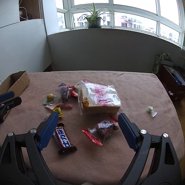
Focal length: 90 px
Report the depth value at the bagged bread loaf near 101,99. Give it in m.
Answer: Approximately 0.215 meters.
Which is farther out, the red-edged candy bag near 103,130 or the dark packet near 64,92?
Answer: The dark packet is the more distant one.
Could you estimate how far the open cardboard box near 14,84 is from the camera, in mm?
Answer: It's roughly 252 millimeters from the lens.
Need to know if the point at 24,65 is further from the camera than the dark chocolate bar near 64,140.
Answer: yes
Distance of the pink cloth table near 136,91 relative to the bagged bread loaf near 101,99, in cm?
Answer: Estimated: 16.5 centimeters.
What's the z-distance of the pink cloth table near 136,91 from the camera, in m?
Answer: It's about 0.295 meters away.
